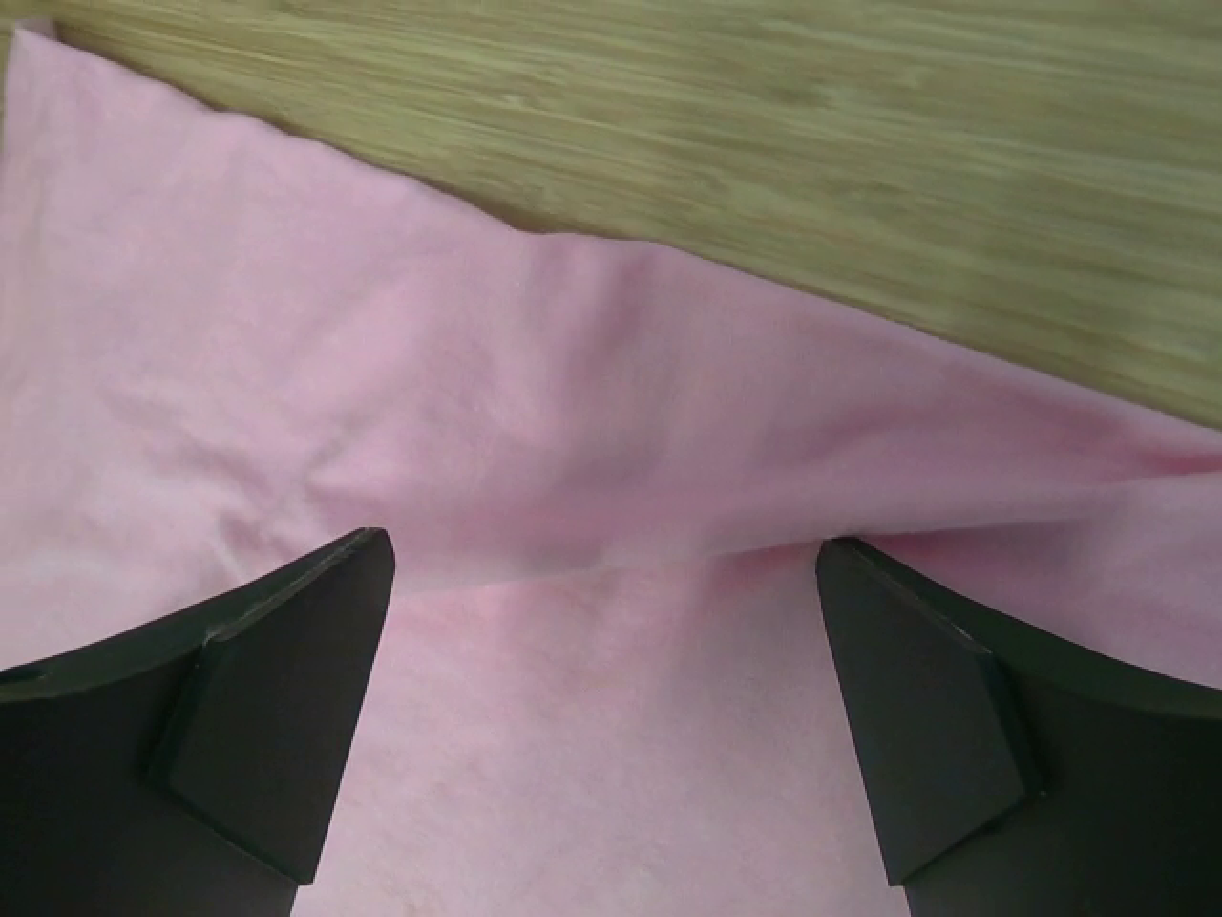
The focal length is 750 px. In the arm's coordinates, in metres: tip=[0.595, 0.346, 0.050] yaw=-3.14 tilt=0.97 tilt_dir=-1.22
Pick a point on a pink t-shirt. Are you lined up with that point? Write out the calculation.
Pink t-shirt: at (573, 726)
Going straight down, the gripper lands at: (641, 539)
Gap right in the picture ≈ -0.018 m
Gap up in the picture ≈ -0.046 m
Picture right, in the arm's axes = (cos(yaw), sin(yaw)) = (cos(-3.14), sin(-3.14)) = (-1.000, -0.002)
Picture up, in the arm's axes = (-sin(yaw), cos(yaw)) = (0.002, -1.000)
Move = gap right × picture right + gap up × picture up = -0.018 × (-1.000, -0.002) + (-0.046) × (0.002, -1.000) = (0.018, 0.046) m
New position = tip + move = (0.595, 0.346) + (0.018, 0.046) = (0.613, 0.392) m
Length of the move = √(0.018² + 0.046²) = 0.049 m
Lined up (within 0.02 m)? 0.049 ≥ 0.02, so no
